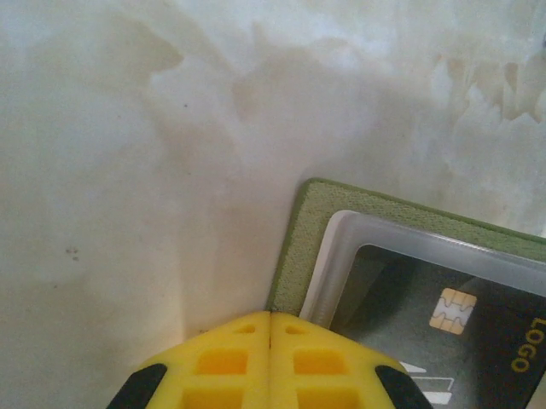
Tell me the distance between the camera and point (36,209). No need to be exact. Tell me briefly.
Roughly 2 inches.
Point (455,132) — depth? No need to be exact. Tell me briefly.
Close to 5 inches.
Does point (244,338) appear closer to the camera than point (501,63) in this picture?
yes
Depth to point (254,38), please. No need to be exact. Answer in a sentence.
I'd estimate 3 inches.
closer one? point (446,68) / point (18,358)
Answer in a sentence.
That's point (18,358).
